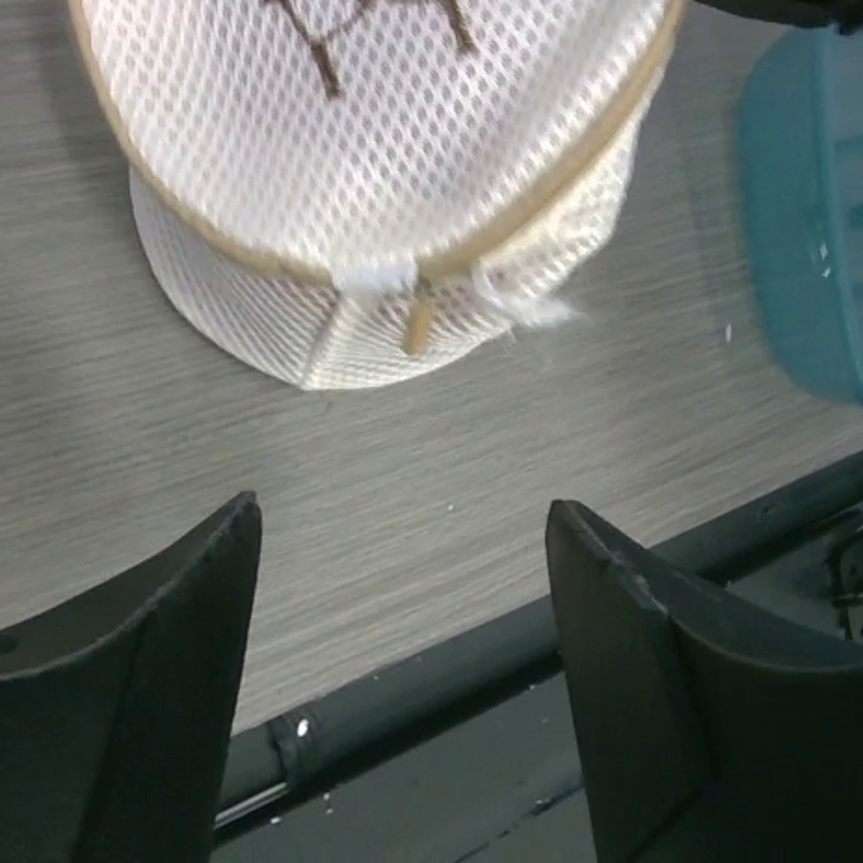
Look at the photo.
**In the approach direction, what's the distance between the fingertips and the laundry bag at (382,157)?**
About 0.10 m

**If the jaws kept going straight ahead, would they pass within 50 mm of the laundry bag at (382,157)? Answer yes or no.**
Yes

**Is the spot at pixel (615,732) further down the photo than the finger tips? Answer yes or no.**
Yes

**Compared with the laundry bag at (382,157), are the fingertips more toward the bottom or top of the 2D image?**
Bottom

